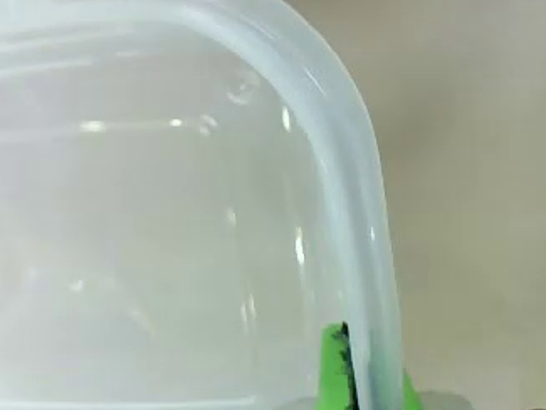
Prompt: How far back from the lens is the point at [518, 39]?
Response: ~234 mm

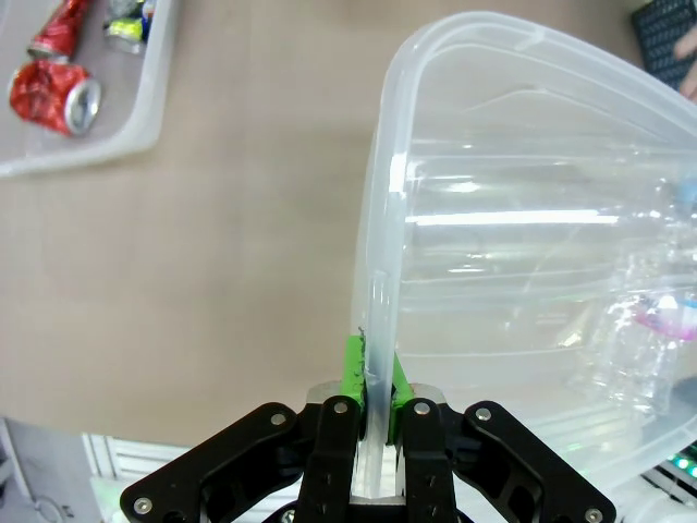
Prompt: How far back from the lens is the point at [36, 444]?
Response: ~1149 mm

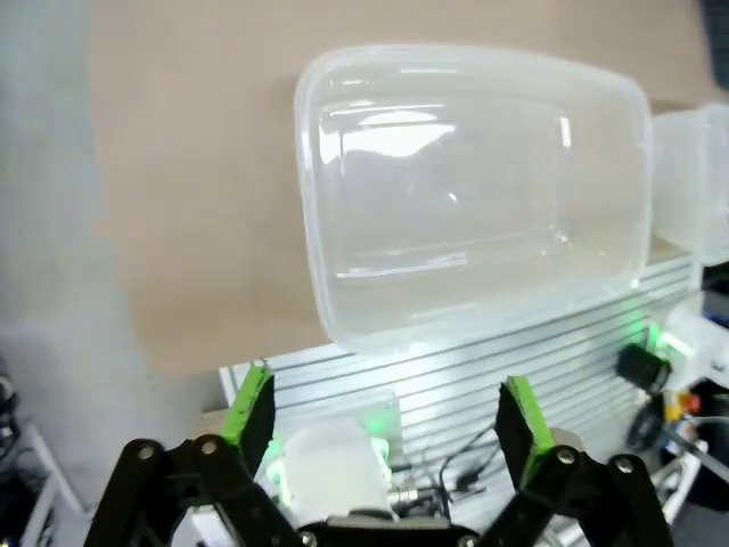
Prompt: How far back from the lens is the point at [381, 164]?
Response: ~357 mm

